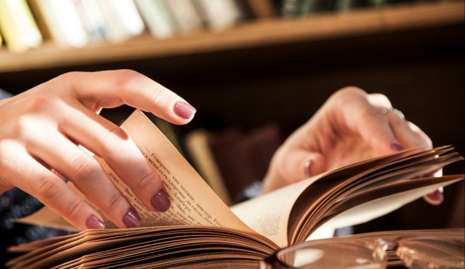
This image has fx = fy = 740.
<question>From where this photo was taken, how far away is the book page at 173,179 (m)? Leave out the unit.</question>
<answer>0.396</answer>
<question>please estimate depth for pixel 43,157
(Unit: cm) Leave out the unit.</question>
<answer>40.0</answer>
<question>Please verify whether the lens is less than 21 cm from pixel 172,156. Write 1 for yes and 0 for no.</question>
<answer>0</answer>
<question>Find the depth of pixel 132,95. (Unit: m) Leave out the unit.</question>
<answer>0.402</answer>
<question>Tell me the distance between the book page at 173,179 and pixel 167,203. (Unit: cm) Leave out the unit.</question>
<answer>1.5</answer>
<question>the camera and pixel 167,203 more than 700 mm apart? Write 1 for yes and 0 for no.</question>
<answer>0</answer>
